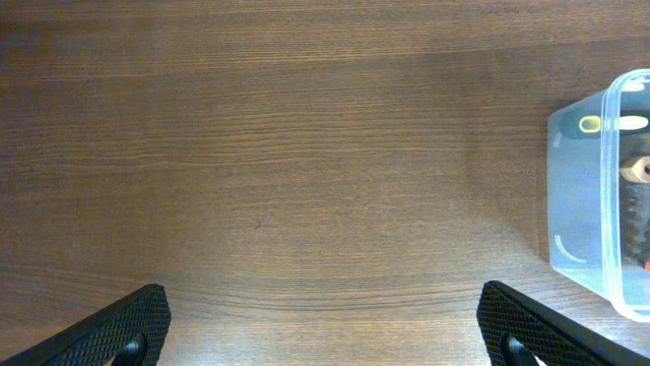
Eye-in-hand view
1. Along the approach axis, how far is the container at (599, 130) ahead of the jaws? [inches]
The container at (599, 130) is 6.7 inches ahead.
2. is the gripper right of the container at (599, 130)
nope
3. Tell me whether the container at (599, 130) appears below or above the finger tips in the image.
The container at (599, 130) appears above the finger tips in the image.
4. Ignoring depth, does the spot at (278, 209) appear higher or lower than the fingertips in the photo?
The spot at (278, 209) is higher in the photo.
